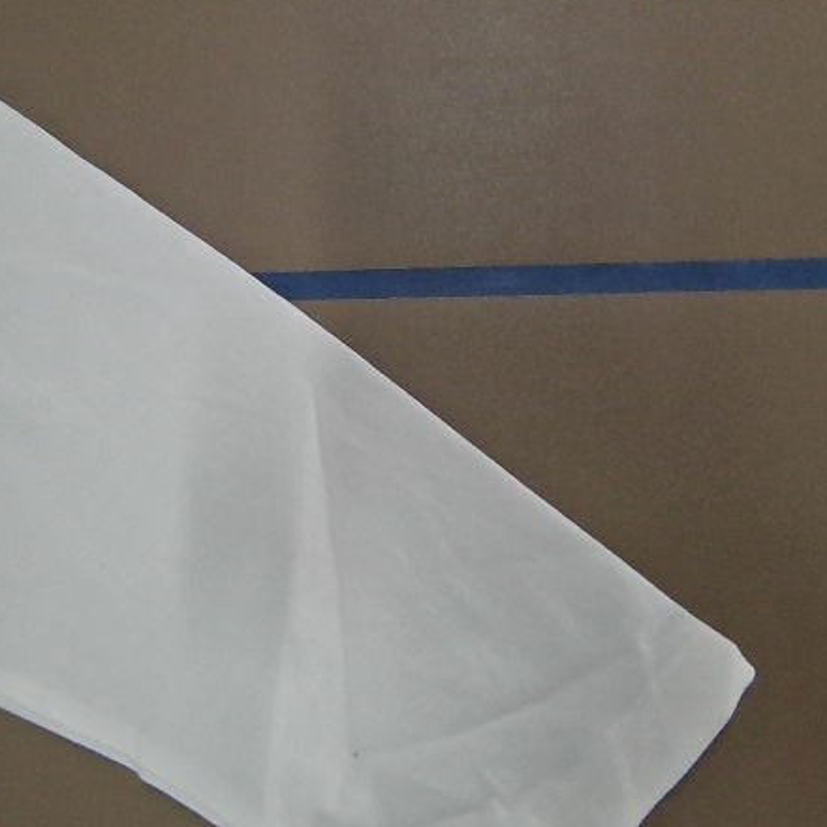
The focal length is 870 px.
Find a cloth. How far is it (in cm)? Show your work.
Location: (91, 476)
Edges: (8, 710), (288, 305)
Span in pixels = √((288 − 8)² + (710 − 305)²) = 492 px
Actual span ≈ 15.4 cm
Distance from the camera = focal length × actual span ÷ span in pixels = 870 × 15.4 ÷ 492 = 27.2 cm
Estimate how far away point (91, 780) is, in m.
0.262
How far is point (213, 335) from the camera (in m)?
0.284
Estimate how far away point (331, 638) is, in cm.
26.2
